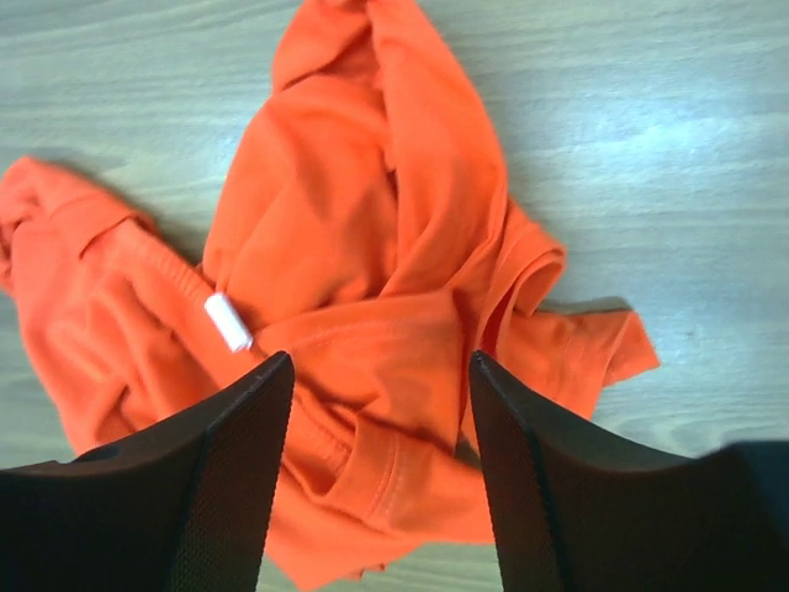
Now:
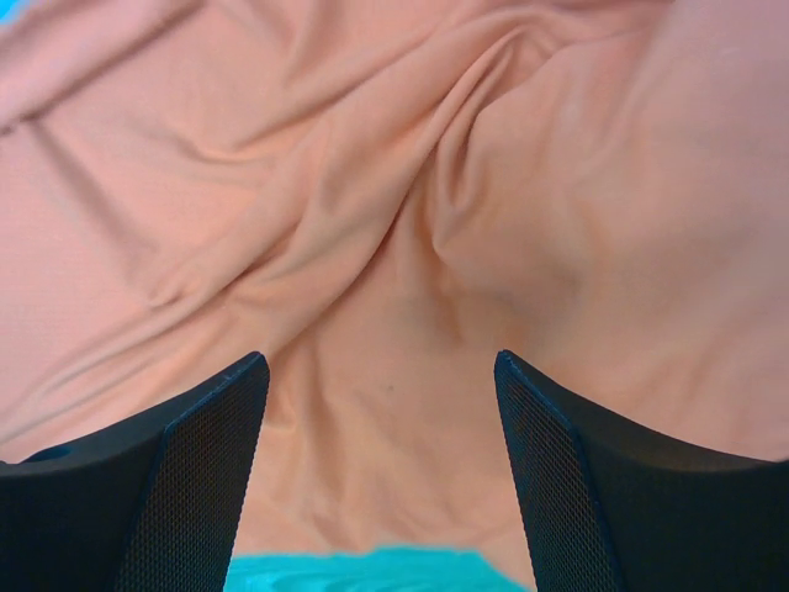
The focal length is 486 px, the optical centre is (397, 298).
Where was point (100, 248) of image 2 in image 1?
out of view
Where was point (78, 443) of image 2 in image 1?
on the gripper
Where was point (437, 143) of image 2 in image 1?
out of view
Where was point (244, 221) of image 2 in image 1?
out of view
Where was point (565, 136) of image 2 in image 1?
out of view
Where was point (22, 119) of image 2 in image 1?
out of view
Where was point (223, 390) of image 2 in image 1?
on the gripper
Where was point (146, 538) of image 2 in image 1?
on the gripper
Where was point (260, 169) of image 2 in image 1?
out of view
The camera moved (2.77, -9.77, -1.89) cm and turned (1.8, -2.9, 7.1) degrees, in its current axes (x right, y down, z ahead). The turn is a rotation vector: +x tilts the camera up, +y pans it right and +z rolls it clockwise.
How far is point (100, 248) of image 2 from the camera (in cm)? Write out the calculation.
Match in image 1: out of view, so can't triangulate
Depth by eye: about 25.7 cm
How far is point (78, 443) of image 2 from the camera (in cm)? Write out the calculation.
Match in image 1: it moves with the camera, so can't triangulate
Depth by eye: about 8.3 cm
